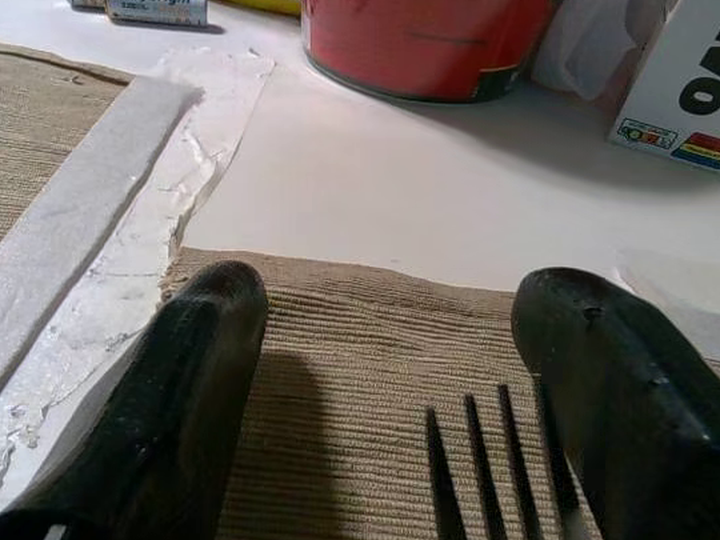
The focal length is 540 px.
The distance between the camera and the fork at [490, 506] comes out to 0.095 m.
Relative to the camera, the spot at pixel [592, 480] sits at a depth of 0.081 m.
The placemat at [363, 335] appears at a camera distance of 0.119 m.
Between the spot at pixel [580, 255] and the fork at [490, 506], the distance is 0.088 m.
In this image, the depth of the spot at pixel [696, 382] is roughly 0.064 m.
